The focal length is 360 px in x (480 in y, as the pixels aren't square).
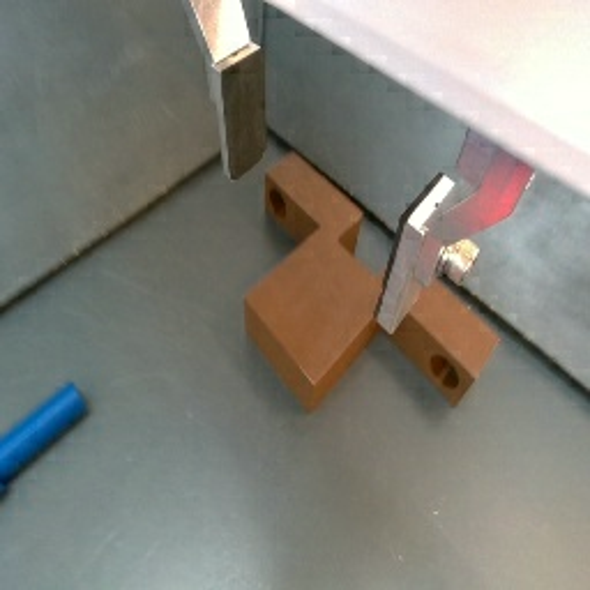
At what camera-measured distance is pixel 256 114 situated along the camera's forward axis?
167 mm

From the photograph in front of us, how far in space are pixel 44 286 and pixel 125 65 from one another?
13.7 cm

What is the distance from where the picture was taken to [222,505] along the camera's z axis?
191 mm

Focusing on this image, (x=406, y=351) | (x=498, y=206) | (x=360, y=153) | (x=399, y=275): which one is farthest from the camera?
(x=360, y=153)

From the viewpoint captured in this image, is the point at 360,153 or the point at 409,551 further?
the point at 360,153

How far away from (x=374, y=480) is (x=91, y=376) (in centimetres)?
17.6

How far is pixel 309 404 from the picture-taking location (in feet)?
0.688

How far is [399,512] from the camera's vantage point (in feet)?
0.637

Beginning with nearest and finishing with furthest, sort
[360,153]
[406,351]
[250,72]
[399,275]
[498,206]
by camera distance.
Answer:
[498,206] → [399,275] → [250,72] → [406,351] → [360,153]

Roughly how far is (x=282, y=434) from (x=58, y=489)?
122 millimetres

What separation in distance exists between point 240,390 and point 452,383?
13.1 centimetres

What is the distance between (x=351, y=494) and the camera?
197mm

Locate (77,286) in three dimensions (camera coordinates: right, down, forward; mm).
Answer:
(-149, -6, 253)

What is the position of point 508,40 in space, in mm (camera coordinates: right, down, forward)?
(38, -33, 62)

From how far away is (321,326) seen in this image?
0.212m

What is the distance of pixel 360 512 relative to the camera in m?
0.193

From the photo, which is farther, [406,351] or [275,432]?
[406,351]

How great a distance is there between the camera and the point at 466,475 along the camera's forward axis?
205 millimetres

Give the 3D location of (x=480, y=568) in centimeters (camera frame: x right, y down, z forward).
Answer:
(9.9, 10.4, 18.3)

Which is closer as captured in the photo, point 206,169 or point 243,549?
point 243,549

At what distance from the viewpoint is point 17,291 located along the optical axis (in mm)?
240

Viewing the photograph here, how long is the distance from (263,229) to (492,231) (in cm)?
16.8

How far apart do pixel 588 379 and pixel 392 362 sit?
122 mm
